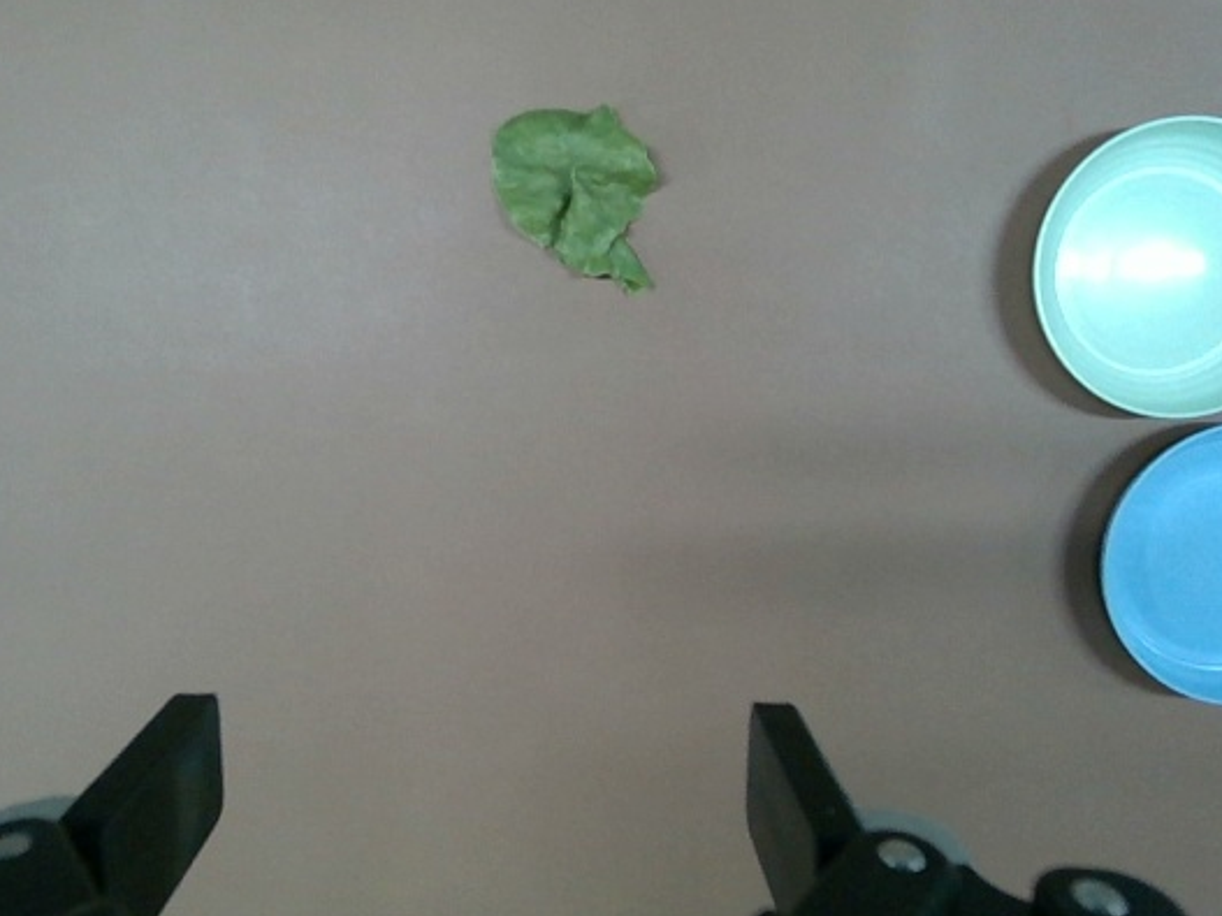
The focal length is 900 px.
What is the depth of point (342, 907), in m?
0.653
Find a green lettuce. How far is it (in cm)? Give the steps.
Pixel: (573, 177)
Edges: (576, 112), (576, 270)
Apparent span = 270 - 112 = 158 px
Actual span ≈ 10.4 cm
Distance = focal length · actual span / apparent span = 900 · 10.4 / 158 = 59.2 cm
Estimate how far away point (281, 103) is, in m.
0.611
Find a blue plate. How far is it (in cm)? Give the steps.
Pixel: (1193, 534)
Edges: (1189, 437), (1189, 696)
Apparent span = 696 - 437 = 259 px
Actual span ≈ 18.0 cm
Distance = focal length · actual span / apparent span = 900 · 18.0 / 259 = 62.5 cm
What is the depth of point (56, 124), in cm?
61.3
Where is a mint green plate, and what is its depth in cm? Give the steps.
Pixel: (1155, 246)
Edges: (1154, 121), (1154, 413)
Apparent span = 413 - 121 = 292 px
Actual span ≈ 19.4 cm
Distance = focal length · actual span / apparent span = 900 · 19.4 / 292 = 59.8 cm
